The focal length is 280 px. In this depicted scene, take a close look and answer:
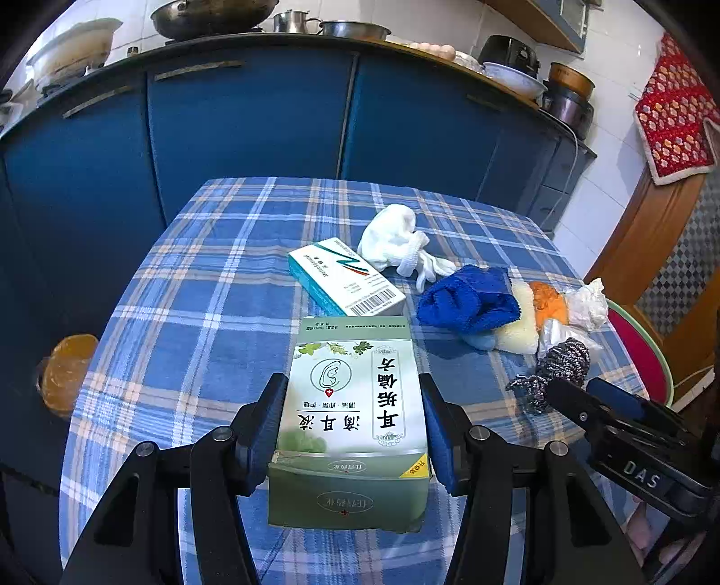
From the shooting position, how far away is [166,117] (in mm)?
306

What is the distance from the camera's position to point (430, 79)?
0.43m

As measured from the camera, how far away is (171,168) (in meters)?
0.38

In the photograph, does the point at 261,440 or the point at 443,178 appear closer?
the point at 261,440

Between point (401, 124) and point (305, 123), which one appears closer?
point (305, 123)

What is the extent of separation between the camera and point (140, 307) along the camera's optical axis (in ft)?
0.60

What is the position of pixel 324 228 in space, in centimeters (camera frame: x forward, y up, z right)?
(28.6, 8.5, -3.1)

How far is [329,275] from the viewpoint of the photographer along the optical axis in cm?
20.7

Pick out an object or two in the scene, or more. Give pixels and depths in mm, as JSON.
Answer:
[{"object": "checked table", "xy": [203, 288], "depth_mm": 206}, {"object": "green medicine box", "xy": [353, 419], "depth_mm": 96}]

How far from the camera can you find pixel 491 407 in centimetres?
16.8

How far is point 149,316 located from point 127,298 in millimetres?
42

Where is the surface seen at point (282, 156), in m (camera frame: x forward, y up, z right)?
(0.468, 0.292, -0.138)

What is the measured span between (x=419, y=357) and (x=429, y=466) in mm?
116

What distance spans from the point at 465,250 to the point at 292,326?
216mm

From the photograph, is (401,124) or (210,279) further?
(401,124)

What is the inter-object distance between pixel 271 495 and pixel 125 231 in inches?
23.15

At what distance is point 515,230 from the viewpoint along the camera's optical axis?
37.1 cm

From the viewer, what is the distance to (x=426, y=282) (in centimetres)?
24.0
